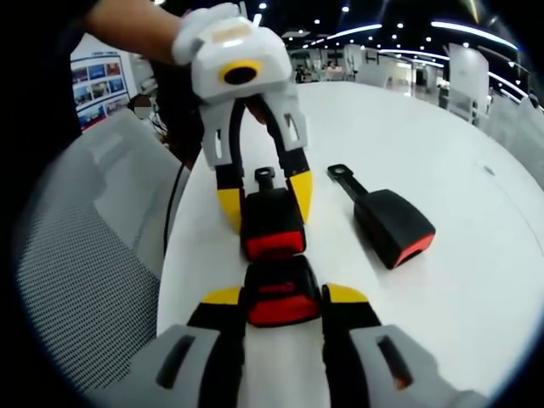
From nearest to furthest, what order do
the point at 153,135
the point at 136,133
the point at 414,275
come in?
the point at 414,275 → the point at 136,133 → the point at 153,135

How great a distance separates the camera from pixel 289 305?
9.7cm

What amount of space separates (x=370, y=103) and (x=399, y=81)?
549.5 cm

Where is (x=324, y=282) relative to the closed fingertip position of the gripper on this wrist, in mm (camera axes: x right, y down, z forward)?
(32, -4, 3)

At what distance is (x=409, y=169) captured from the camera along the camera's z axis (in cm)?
21.4

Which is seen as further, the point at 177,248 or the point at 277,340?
the point at 177,248

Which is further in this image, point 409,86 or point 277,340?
point 409,86

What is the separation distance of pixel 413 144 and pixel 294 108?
0.296 m

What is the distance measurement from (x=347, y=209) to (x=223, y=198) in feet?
0.411

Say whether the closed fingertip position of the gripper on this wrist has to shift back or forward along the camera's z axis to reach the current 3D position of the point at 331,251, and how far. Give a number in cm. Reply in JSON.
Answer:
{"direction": "forward", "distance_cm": 2.3}

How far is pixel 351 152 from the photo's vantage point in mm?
267

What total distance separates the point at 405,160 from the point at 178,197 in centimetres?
37.8

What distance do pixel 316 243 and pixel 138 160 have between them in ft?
0.937

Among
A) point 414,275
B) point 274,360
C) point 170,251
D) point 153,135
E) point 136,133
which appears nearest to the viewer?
point 274,360

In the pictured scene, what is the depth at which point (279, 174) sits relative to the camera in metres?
0.247

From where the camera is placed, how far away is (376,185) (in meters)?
0.200

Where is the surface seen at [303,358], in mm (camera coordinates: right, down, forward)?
(17, 100, 88)

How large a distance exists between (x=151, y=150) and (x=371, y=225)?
0.339 meters

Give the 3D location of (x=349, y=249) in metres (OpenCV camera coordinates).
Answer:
(0.063, 0.036, 0.146)

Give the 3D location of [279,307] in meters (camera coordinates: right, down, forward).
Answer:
(0.001, 0.060, 0.097)

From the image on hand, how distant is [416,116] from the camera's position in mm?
417

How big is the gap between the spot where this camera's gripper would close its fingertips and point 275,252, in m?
0.031

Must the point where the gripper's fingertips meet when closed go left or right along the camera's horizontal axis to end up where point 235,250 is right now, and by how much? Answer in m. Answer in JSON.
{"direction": "left", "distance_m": 0.045}

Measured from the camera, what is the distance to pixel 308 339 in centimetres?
9.8

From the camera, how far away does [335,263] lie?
0.139 metres

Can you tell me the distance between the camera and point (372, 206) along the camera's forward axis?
14.3cm

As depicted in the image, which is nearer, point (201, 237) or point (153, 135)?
point (201, 237)
